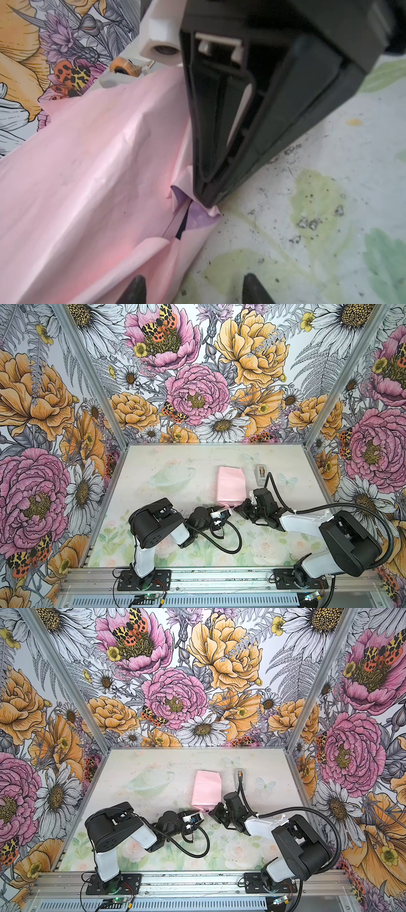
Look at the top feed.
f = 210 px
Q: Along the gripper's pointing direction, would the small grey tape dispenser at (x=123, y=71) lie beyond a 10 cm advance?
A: Yes.
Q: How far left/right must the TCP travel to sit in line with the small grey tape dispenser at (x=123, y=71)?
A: 4 in left, roughly.
